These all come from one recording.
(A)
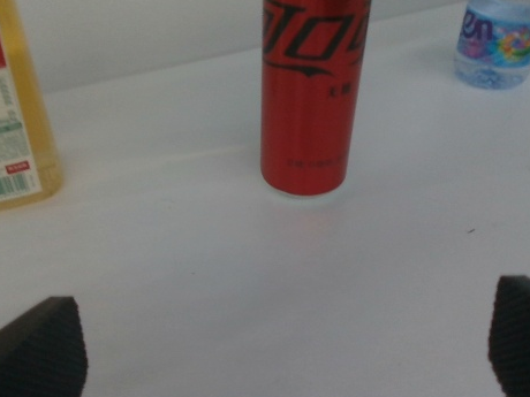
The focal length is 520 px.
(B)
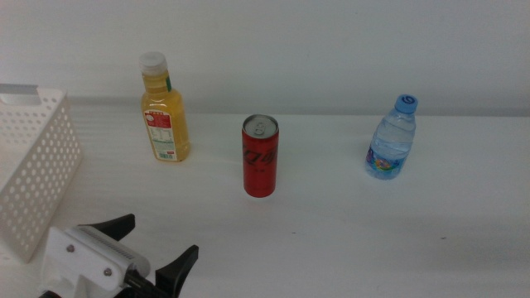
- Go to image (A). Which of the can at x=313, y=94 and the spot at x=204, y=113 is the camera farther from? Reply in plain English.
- The spot at x=204, y=113 is further.
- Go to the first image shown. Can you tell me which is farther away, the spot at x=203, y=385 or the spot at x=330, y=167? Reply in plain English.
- Farther: the spot at x=330, y=167
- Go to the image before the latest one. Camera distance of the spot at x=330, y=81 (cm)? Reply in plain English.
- I'd say 27.3 cm.
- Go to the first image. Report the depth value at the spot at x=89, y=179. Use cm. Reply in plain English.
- The spot at x=89, y=179 sits about 34.7 cm away.
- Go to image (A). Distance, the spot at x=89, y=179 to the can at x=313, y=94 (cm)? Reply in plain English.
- My estimate is 16.3 cm.
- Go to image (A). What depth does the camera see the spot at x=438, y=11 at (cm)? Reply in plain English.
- The camera is 59.6 cm from the spot at x=438, y=11.
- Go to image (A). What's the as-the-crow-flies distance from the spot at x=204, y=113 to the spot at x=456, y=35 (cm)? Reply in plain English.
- Roughly 29.2 cm.
